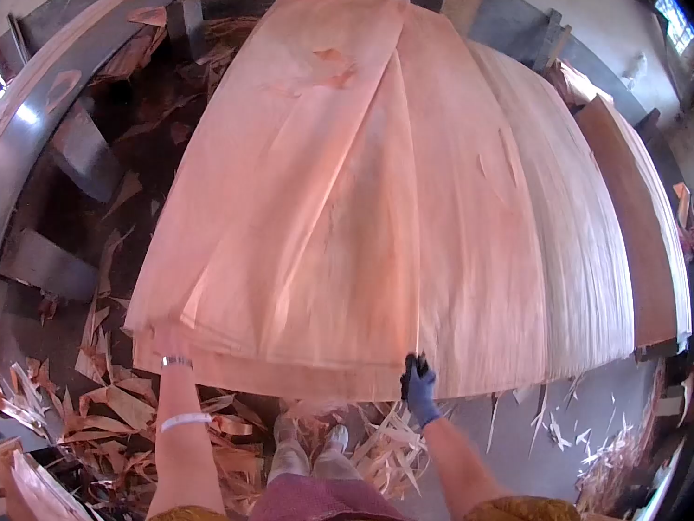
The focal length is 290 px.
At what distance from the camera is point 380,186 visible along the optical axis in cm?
77.1

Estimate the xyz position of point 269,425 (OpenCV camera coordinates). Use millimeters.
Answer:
(-309, 698, 1020)

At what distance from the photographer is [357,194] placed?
0.76 metres

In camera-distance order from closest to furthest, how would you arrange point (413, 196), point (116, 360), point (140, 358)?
point (140, 358) < point (413, 196) < point (116, 360)

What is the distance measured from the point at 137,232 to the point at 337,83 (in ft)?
3.84

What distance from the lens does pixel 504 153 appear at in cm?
101.0

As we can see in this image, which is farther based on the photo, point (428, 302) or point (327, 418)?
point (327, 418)

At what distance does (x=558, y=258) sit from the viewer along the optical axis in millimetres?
1104

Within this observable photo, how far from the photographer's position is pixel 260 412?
3.342 feet

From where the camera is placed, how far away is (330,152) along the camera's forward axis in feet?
2.59

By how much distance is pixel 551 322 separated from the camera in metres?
0.99

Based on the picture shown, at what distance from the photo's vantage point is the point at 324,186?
746 mm

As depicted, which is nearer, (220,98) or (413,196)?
(413,196)

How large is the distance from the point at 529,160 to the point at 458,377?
119.4cm

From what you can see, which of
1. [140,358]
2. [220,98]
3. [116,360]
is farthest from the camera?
[116,360]

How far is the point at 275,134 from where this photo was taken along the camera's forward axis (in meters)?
0.79

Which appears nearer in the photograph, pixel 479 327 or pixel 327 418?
pixel 479 327

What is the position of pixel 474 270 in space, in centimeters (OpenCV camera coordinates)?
(38.4, 3.0, 80.0)

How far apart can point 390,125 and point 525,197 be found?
2.099ft

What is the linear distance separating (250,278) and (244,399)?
2.221ft

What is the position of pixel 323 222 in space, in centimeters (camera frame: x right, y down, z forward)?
(-6.0, -9.5, 72.0)

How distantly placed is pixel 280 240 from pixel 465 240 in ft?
1.79

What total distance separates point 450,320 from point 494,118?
0.96 meters
